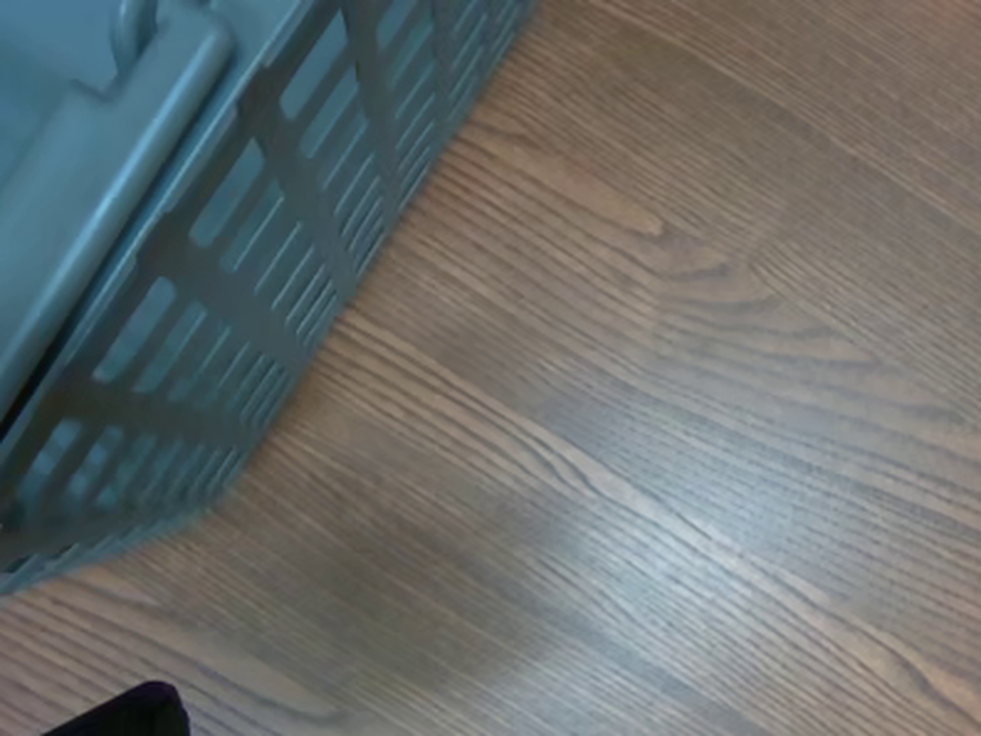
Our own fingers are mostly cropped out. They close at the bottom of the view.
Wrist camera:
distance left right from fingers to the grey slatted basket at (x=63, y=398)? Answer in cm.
Approximately 10.3 centimetres left.

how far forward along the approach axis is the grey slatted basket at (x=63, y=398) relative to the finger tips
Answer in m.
Around 0.073 metres forward.

